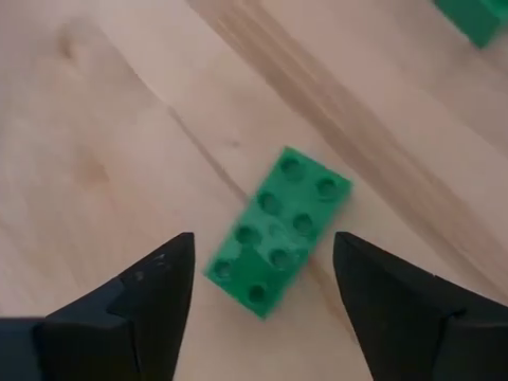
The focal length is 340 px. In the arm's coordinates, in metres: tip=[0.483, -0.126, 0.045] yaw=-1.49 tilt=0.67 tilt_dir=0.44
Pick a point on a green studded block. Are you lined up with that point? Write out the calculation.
Green studded block: pixel (282, 233)
Going straight down, the gripper lands at: (277, 259)
Offset right in the picture: about 0.002 m
Offset up in the picture: about 0.010 m
Picture right, in the arm's axes = (cos(yaw), sin(yaw)) = (cos(-1.49), sin(-1.49)) = (0.081, -0.997)
Picture up, in the arm's axes = (-sin(yaw), cos(yaw)) = (0.997, 0.081)
Move = offset right * picture right + offset up * picture up = 0.002 * (0.081, -0.997) + 0.010 * (0.997, 0.081) = (0.010, -0.001) m
Goal = tip + move = (0.483, -0.126) + (0.010, -0.001) = (0.493, -0.127) m
Distance to move = sqrt(0.010^2 + (-0.001)^2) = 0.010 m
Lined up (within 0.02 m)? 0.010 < 0.02, so yes
